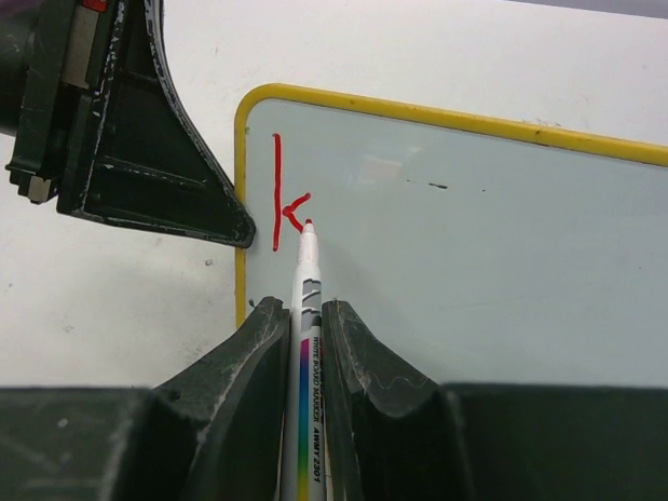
the surface at (137, 179) → the surface at (138, 225) length:
20 mm
the surface at (498, 293) depth from viewpoint:
203 mm
camera range to the surface at (118, 287):
396 mm
the surface at (382, 381) vs the surface at (247, 282) nearer:
the surface at (382, 381)
the surface at (138, 225) camera range:
199 mm
